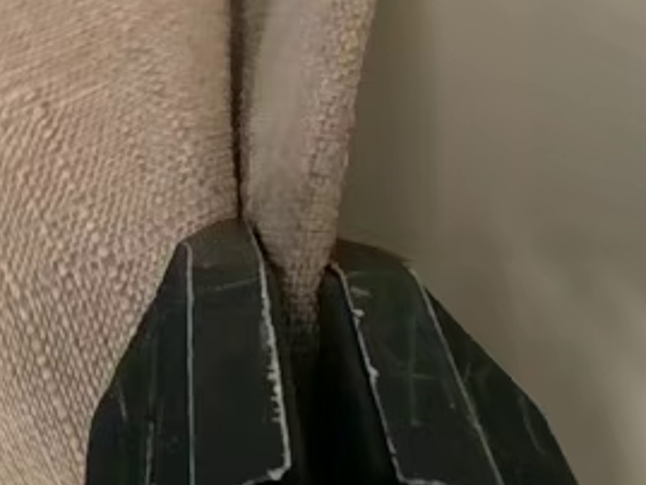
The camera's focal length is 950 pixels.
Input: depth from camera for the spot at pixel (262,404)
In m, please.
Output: 0.069 meters.
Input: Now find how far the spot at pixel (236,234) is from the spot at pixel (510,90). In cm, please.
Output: 3.1 centimeters.
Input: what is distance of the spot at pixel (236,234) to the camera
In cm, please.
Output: 9.6 centimeters.
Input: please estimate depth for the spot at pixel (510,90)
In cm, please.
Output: 9.9 centimeters.
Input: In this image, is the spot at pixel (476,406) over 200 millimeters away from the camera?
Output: No.
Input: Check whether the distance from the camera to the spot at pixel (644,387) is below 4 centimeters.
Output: No.
